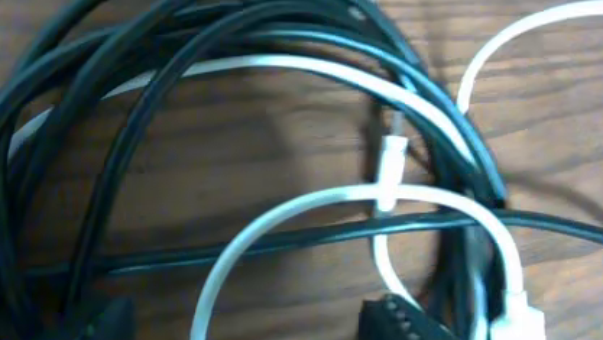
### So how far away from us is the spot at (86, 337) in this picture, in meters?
Roughly 0.071m

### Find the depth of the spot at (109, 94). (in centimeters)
Roughly 10.5cm

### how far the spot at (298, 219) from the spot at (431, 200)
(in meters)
Roughly 0.038m

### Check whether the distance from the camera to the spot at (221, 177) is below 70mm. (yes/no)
No

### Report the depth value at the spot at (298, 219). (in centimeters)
Roughly 12.8cm

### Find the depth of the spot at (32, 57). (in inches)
Roughly 3.7in

